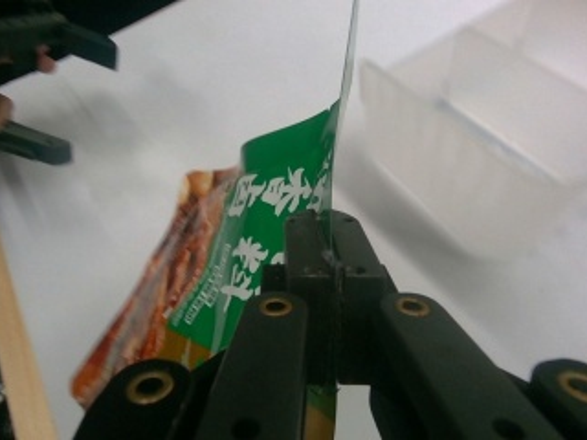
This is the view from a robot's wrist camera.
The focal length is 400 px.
Prompt: Where in the image do you see the bin, and how far from the camera (in centimetres)?
Response: 518,138, 27.9 centimetres

